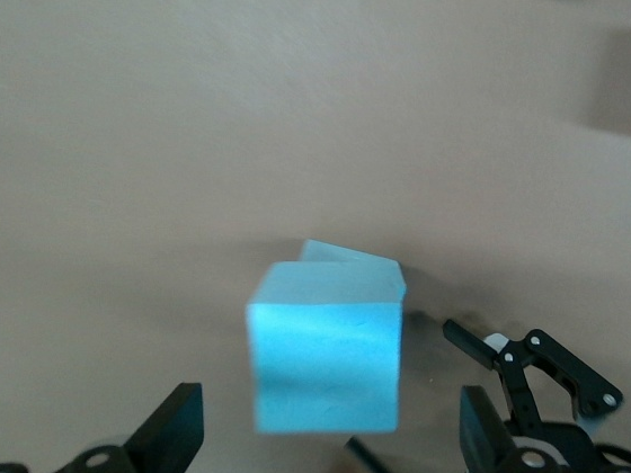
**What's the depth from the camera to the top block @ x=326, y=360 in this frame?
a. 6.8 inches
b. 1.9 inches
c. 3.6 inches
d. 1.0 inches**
a

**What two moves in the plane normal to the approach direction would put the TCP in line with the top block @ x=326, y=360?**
Left by 0.1 inches / up by 0.4 inches

